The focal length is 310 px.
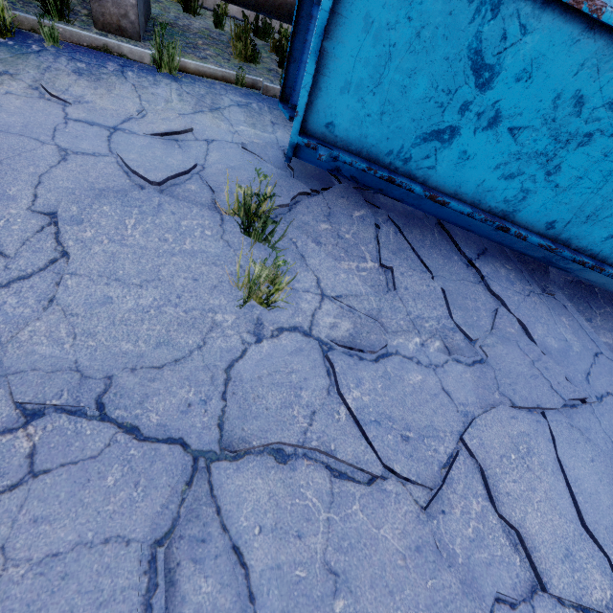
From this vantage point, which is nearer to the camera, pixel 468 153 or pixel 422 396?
pixel 422 396

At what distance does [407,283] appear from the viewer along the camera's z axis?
2863mm

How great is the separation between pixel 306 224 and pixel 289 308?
107 cm

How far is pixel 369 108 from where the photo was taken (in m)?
2.41

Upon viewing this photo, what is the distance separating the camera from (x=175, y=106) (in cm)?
369

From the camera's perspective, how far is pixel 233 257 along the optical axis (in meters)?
2.45

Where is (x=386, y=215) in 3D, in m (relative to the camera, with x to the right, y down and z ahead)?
(0.92, -1.04, 3.54)

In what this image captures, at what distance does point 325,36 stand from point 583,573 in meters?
3.75

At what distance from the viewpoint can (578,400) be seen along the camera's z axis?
2689mm

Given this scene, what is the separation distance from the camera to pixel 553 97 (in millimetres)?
2080

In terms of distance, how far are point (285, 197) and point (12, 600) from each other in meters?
3.04

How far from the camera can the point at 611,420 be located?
266cm

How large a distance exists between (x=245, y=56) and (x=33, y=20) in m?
2.84

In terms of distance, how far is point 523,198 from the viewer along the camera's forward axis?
2.64 meters

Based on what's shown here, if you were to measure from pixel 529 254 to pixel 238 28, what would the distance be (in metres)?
5.95

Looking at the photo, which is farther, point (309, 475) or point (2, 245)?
point (2, 245)

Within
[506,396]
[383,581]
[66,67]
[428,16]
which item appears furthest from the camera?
[66,67]

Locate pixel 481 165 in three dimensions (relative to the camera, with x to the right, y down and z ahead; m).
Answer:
(1.44, -1.16, 2.52)

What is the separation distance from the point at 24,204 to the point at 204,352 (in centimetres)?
175

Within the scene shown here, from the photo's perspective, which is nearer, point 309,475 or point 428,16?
point 309,475

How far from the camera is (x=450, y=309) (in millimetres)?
2861

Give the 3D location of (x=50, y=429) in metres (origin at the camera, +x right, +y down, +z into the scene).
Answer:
(-1.19, 0.57, 1.43)

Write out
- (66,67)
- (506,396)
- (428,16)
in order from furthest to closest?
(66,67) → (506,396) → (428,16)
